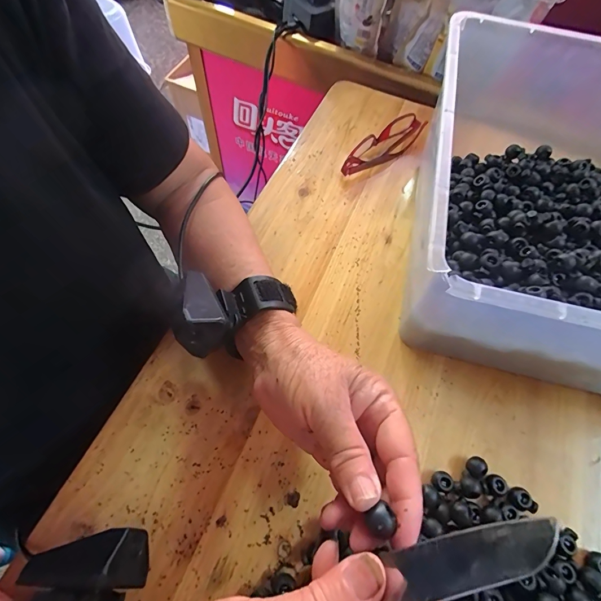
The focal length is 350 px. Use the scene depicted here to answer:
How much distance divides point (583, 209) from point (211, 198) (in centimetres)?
35.3

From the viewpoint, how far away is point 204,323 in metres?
0.225

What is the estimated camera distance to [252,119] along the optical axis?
2.358 ft

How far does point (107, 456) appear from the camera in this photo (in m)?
0.272

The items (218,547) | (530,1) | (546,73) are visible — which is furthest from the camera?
(530,1)

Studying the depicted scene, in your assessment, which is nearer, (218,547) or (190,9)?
(218,547)

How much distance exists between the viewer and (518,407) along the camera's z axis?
30.7cm

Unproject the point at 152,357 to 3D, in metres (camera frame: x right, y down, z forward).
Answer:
(-0.129, 0.049, 0.308)

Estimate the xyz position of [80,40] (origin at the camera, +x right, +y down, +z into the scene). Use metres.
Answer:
(-0.128, -0.152, 0.206)

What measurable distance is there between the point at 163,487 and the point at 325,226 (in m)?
0.283

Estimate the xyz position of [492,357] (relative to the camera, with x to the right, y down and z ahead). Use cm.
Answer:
(15.8, 4.7, 29.3)

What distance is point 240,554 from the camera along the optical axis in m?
0.249

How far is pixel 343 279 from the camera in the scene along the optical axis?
0.355m

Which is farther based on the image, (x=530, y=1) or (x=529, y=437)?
(x=530, y=1)

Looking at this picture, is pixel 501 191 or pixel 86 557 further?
pixel 501 191

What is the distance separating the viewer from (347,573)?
0.495ft

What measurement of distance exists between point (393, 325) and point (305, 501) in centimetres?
16.8

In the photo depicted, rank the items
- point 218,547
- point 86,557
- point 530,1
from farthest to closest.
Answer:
point 530,1 → point 218,547 → point 86,557

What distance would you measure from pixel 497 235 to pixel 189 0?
0.616 meters

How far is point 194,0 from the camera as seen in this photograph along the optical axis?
22.52 inches

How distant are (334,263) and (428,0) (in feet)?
1.243

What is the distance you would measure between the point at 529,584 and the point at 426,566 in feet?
0.485

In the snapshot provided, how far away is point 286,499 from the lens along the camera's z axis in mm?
266
